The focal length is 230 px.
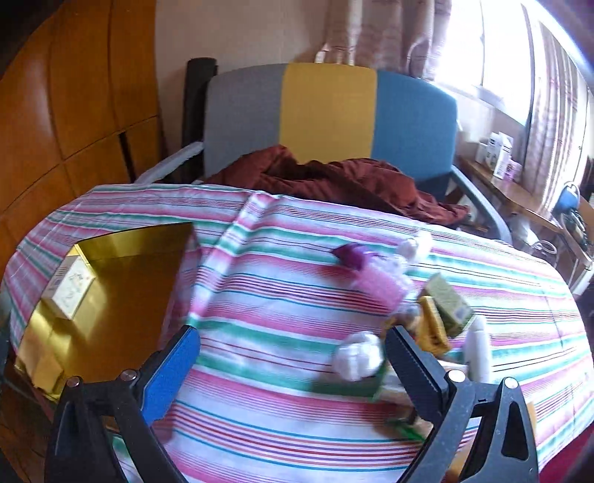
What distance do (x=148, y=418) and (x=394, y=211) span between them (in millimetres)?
517

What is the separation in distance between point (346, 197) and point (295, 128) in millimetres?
509

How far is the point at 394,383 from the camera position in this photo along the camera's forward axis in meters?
0.166

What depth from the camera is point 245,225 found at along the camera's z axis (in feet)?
1.287

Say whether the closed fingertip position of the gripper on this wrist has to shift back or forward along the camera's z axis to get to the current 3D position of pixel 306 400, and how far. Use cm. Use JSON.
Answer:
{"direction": "forward", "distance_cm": 5.7}

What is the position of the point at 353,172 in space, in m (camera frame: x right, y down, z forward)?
(0.153, -0.214, 0.521)

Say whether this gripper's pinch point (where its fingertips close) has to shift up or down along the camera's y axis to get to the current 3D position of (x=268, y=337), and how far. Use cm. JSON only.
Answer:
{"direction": "down", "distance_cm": 4.8}

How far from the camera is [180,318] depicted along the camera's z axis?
0.224 metres

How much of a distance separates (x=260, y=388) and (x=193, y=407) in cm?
7.0

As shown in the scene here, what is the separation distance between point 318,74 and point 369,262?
2.807 feet

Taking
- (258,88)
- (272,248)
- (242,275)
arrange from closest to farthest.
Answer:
(242,275)
(272,248)
(258,88)

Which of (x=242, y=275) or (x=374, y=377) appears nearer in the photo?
(x=374, y=377)

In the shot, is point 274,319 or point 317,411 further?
point 274,319

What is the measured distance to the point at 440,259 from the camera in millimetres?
335

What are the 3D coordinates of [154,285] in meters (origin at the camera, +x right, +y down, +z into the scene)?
(-0.195, 0.037, 0.282)

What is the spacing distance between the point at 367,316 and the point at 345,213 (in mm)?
225

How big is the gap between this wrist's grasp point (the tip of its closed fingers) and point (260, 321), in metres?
0.130

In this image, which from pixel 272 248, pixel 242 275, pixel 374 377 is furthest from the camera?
pixel 272 248

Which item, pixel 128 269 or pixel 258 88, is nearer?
pixel 128 269

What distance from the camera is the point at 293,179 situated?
571 mm

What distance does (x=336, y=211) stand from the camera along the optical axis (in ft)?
1.387

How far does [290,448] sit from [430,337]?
0.169m

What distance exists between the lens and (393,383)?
166 millimetres

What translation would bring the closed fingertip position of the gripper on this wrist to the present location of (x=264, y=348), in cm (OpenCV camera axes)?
(-2.9, 5.6, 9.7)

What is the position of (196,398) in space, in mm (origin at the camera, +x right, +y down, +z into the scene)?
(-93, 135, 179)

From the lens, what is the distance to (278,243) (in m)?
0.349

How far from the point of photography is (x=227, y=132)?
0.882m
